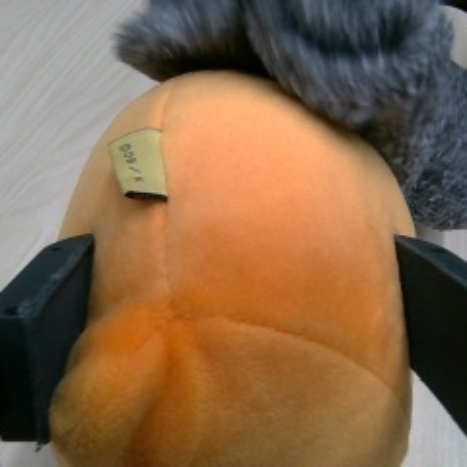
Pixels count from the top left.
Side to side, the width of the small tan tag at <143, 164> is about 1.0 centimeters.
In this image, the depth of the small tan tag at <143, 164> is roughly 8.3 centimeters.
